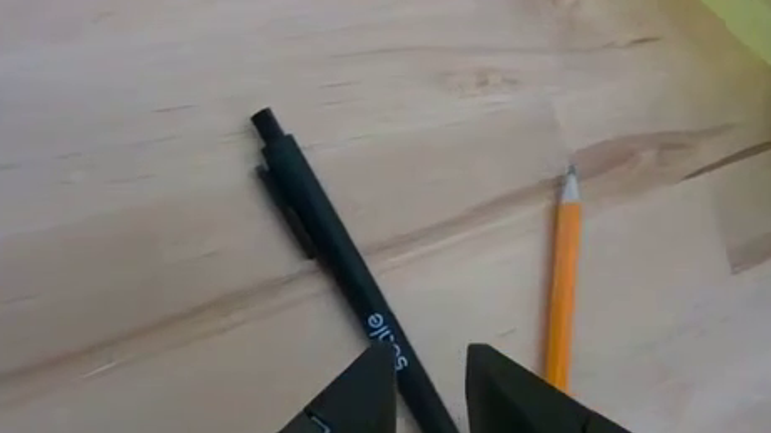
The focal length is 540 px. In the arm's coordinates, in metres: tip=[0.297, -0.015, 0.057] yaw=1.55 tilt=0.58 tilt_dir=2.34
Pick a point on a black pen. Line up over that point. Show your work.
Black pen: at (345, 266)
Spot straight below the gripper: (338, 345)
Error right in the picture ≈ 0.000 m
Error up in the picture ≈ 0.023 m
Picture right, in the arm's axes = (cos(yaw), sin(yaw)) = (cos(1.55), sin(1.55)) = (0.021, 1.000)
Picture up, in the arm's axes = (-sin(yaw), cos(yaw)) = (-1.000, 0.021)
Move = error right × picture right + error up × picture up = 0.000 × (0.021, 1.000) + 0.023 × (-1.000, 0.021) = (-0.023, 0.000) m
Target = tip + move = (0.297, -0.015) + (-0.023, 0.000) = (0.274, -0.015) m
Length of the move = √((-0.023)² + 0.000²) = 0.023 m
Lined up before the move (within 0.02 m)? 0.023 ≥ 0.02, so no
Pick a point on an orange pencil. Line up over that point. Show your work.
Orange pencil: at (562, 283)
Spot straight below the gripper: (338, 345)
Error right in the picture ≈ 0.079 m
Error up in the picture ≈ 0.019 m
Picture right, in the arm's axes = (cos(yaw), sin(yaw)) = (cos(1.55), sin(1.55)) = (0.021, 1.000)
Picture up, in the arm's axes = (-sin(yaw), cos(yaw)) = (-1.000, 0.021)
Move = error right × picture right + error up × picture up = 0.079 × (0.021, 1.000) + 0.019 × (-1.000, 0.021) = (-0.017, 0.079) m
Target = tip + move = (0.297, -0.015) + (-0.017, 0.079) = (0.280, 0.064) m
Length of the move = √((-0.017)² + 0.079²) = 0.081 m
Lined up before the move (within 0.02 m)? 0.081 ≥ 0.02, so no
